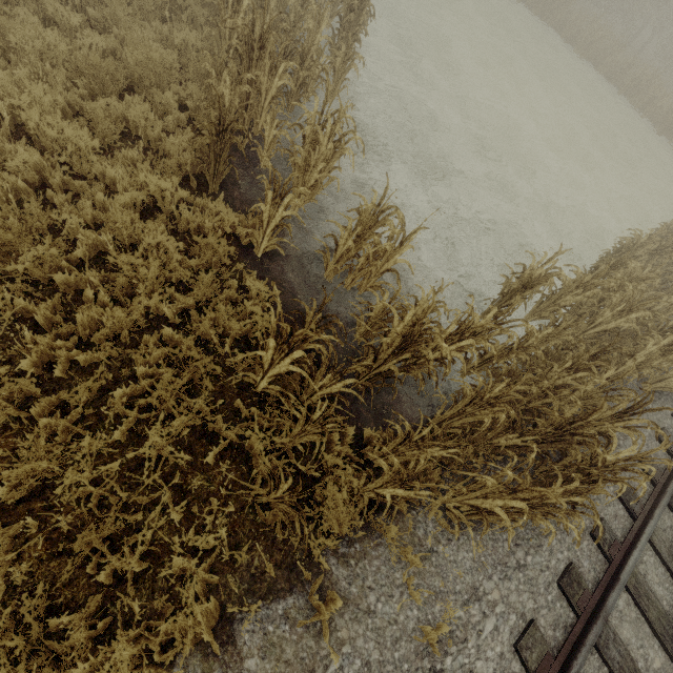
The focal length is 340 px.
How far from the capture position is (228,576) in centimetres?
345

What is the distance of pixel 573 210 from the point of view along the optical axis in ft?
40.1

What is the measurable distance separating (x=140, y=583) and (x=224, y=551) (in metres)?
0.82

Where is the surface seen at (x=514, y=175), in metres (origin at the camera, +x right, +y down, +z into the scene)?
(6.07, -5.50, 11.47)

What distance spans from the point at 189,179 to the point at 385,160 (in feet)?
16.4

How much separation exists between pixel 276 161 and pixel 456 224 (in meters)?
4.69

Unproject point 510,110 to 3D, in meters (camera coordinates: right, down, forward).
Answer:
(7.39, -9.58, 14.29)

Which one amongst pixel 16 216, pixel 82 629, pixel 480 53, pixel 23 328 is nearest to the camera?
pixel 82 629

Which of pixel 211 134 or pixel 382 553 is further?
pixel 211 134

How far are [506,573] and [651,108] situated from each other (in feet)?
105

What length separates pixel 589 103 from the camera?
21031 mm

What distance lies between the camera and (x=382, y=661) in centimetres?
331

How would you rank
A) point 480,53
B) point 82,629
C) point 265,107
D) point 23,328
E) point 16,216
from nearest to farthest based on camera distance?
point 82,629 < point 23,328 < point 16,216 < point 265,107 < point 480,53

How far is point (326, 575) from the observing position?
361 cm

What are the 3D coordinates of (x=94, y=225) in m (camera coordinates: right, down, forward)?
(-3.38, -1.55, 4.69)

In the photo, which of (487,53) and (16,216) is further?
(487,53)

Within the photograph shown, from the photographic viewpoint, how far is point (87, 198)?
15.8 feet

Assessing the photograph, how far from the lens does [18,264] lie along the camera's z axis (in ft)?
12.1

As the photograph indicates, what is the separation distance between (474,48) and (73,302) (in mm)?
20562

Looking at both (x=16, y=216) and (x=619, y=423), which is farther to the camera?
(x=619, y=423)

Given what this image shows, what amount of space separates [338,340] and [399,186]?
20.4 feet

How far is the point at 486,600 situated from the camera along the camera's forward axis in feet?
12.8

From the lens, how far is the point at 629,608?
4.53 metres
